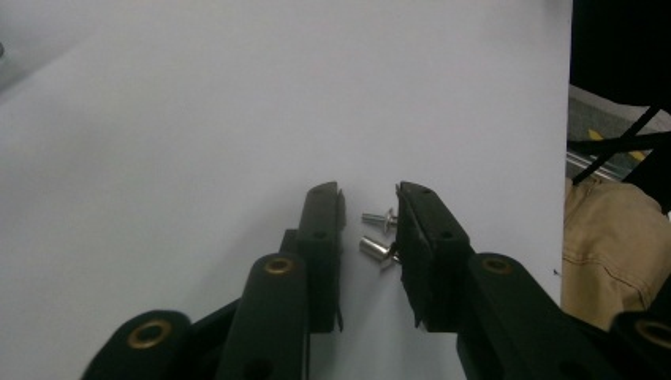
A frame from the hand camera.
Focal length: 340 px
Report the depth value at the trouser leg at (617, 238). 25.1 cm.
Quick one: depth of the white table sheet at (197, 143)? 12.3 cm.
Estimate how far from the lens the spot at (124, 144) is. 11.6 cm.
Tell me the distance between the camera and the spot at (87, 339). 8.5 cm.
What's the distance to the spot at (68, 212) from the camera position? 10.0 cm.
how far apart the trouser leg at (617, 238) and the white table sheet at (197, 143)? 29.2 cm.
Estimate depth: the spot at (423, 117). 15.3 cm.
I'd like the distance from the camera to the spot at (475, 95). 17.0 cm.
